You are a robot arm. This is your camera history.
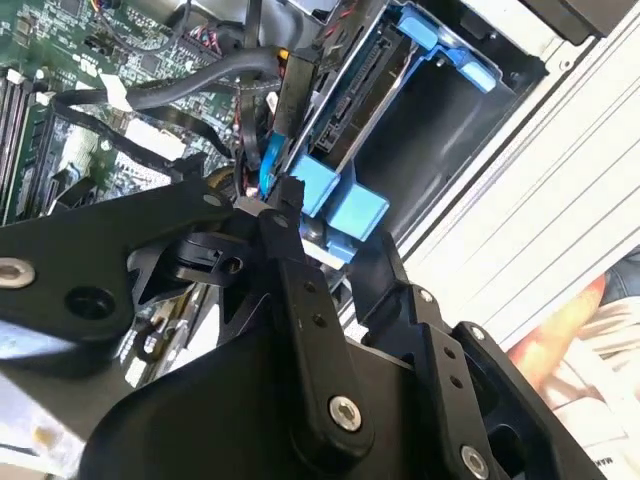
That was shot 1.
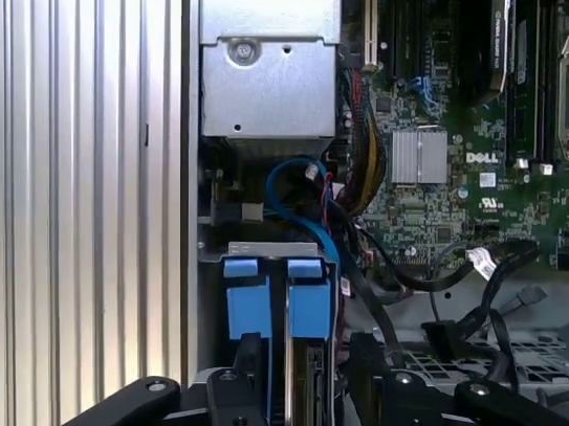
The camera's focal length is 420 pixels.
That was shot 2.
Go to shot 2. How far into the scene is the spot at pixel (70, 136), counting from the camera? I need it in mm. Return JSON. {"estimate_mm": 359}
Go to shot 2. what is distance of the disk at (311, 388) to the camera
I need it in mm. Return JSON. {"estimate_mm": 210}
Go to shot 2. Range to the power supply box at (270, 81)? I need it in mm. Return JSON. {"estimate_mm": 194}
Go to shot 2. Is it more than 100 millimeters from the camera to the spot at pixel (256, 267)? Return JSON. {"estimate": true}
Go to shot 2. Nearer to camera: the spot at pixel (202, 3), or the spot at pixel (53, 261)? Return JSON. {"estimate": "spot at pixel (202, 3)"}
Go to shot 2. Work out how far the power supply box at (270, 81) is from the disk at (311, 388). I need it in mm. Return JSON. {"estimate_mm": 154}
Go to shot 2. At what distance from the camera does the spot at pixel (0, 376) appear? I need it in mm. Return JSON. {"estimate_mm": 358}
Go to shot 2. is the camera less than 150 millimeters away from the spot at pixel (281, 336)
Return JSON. {"estimate": false}
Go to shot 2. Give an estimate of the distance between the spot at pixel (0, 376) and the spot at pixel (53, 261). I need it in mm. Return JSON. {"estimate_mm": 116}
